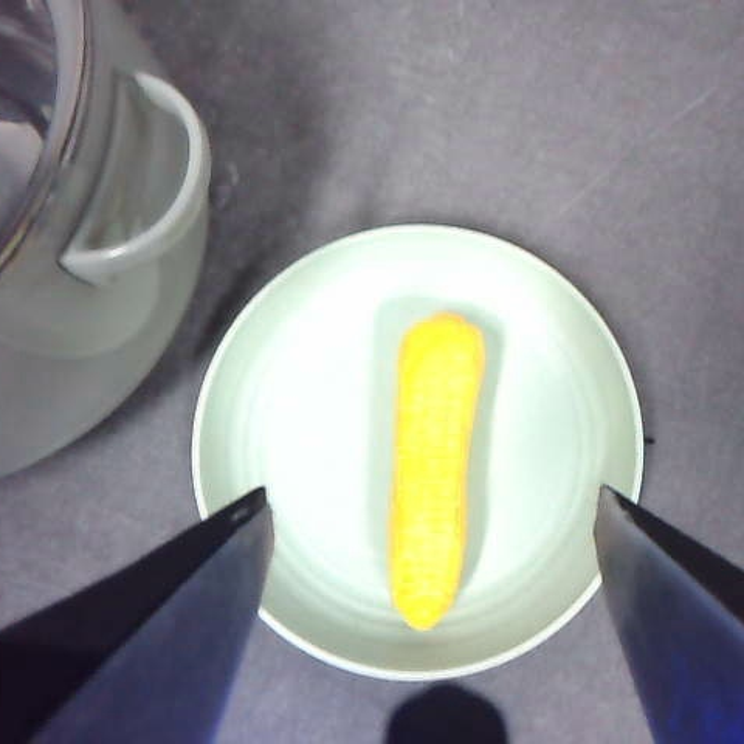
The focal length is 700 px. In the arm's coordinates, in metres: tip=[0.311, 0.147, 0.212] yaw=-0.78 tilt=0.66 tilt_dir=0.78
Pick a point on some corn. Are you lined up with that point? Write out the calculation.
Corn: pixel (442, 355)
Where the gripper would land, going straight down: (427, 542)
Offset right in the picture ≈ 0.006 m
Offset up in the picture ≈ 0.079 m
Picture right, in the arm's axes = (cos(yaw), sin(yaw)) = (cos(-0.78), sin(-0.78)) = (0.711, -0.703)
Picture up, in the arm's axes = (-sin(yaw), cos(yaw)) = (0.703, 0.711)
Move = offset right * picture right + offset up * picture up = 0.006 * (0.711, -0.703) + 0.079 * (0.703, 0.711) = (0.060, 0.052) m
Goal = tip + move = (0.311, 0.147) + (0.060, 0.052) = (0.371, 0.199) m
Distance to move = sqrt(0.060^2 + 0.052^2) = 0.079 m
Lined up (within 0.02 m)? 0.079 >= 0.02, so no
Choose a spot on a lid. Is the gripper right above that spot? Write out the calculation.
Lid: pixel (5, 58)
Where the gripper would land, going straight down: (427, 542)
Offset right in the picture ≈ -0.200 m
Offset up in the picture ≈ 0.218 m
Picture right, in the arm's axes = (cos(yaw), sin(yaw)) = (cos(-0.78), sin(-0.78)) = (0.711, -0.703)
Picture up, in the arm's axes = (-sin(yaw), cos(yaw)) = (0.703, 0.711)
Move = offset right * picture right + offset up * picture up = -0.200 * (0.711, -0.703) + 0.218 * (0.703, 0.711) = (0.011, 0.296) m
Goal = tip + move = (0.311, 0.147) + (0.011, 0.296) = (0.322, 0.443) m
Distance to move = sqrt(0.011^2 + 0.296^2) = 0.296 m
Lined up (within 0.02 m)? 0.296 >= 0.02, so no
